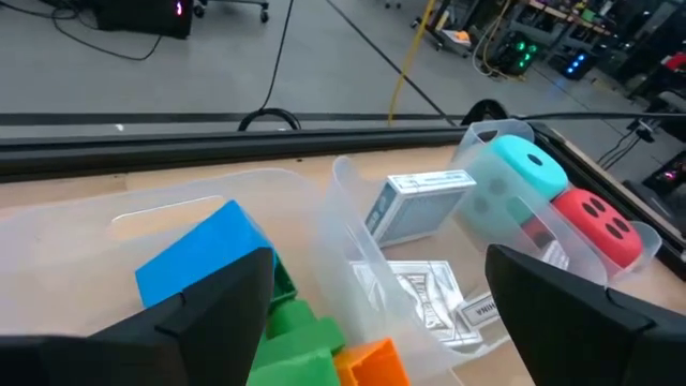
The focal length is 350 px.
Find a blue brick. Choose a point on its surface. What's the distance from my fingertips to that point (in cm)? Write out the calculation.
Where the fingertips would meet: at (378, 257), depth: about 11.0 cm
Blue brick: at (204, 263), depth: about 17.1 cm
Ahead = object depth - fingertip depth = 17.1 - 11.0 = 6.1 cm
Right of the fingertips: about -8.0 cm
Down from the fingertips: about 1.4 cm
Total distance = sqrt(ahead^2 + right^2 + down^2) = sqrt(6.1^2 + (-8.0)^2 + 1.4^2) = 10.2 cm
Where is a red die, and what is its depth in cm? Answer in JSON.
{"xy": [590, 224], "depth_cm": 29.7}
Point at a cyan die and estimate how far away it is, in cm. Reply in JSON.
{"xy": [515, 176], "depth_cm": 31.6}
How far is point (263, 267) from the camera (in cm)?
9.5
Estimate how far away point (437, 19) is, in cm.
395.4
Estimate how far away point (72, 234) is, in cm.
20.8
